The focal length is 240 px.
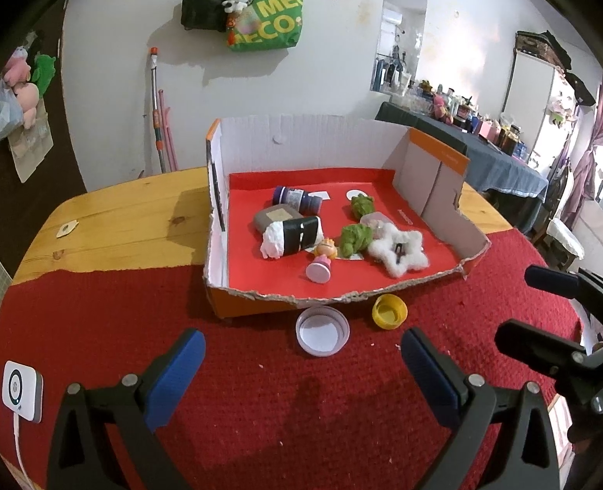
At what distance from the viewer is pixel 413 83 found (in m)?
1.048

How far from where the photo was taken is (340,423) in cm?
12.6

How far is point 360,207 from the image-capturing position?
28.4cm

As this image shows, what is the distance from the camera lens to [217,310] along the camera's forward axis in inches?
6.69

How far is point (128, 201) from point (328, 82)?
1166mm

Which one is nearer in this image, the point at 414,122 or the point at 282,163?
the point at 282,163

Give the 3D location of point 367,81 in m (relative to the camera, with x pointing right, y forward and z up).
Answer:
(0.366, 1.076, 0.929)

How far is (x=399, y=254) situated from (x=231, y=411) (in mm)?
212

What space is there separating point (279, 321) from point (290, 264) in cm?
6.0

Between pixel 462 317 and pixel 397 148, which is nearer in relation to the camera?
pixel 462 317

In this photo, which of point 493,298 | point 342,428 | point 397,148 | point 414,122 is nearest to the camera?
point 342,428

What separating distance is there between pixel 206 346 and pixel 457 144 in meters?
1.016

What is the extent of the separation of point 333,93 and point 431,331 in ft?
4.254

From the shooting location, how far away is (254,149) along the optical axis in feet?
0.963

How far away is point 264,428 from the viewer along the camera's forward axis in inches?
4.80

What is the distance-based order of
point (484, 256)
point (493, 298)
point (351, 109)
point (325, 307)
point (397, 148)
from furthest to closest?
point (351, 109) > point (397, 148) > point (484, 256) > point (493, 298) > point (325, 307)

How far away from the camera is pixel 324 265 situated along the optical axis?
202mm

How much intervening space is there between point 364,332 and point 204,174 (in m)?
0.356

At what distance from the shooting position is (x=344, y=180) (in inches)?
13.87

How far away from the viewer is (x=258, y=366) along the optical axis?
156 mm

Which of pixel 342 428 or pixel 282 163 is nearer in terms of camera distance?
pixel 342 428

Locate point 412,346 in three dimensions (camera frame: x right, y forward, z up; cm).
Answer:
(4.8, 8.8, -4.3)

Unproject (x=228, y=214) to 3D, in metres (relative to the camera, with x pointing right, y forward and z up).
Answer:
(-0.091, 0.285, 0.038)
